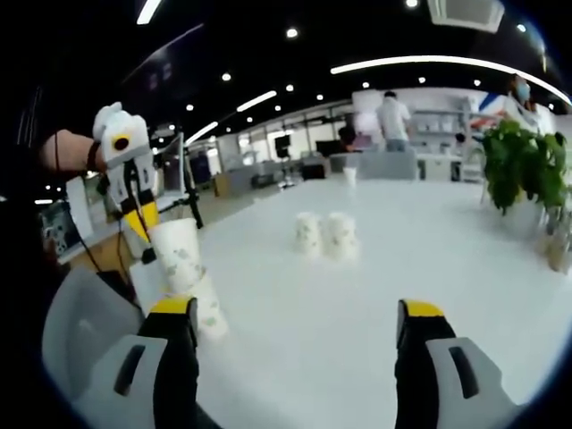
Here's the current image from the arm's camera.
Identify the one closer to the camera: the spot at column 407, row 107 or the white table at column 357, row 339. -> the white table at column 357, row 339
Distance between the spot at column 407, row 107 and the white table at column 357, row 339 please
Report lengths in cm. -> 527.5 centimetres
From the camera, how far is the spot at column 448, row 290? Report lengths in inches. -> 8.3 inches
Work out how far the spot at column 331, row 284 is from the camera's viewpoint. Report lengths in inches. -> 12.0 inches
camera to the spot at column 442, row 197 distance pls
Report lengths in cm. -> 58.0 centimetres
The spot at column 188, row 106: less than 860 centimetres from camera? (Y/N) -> Y
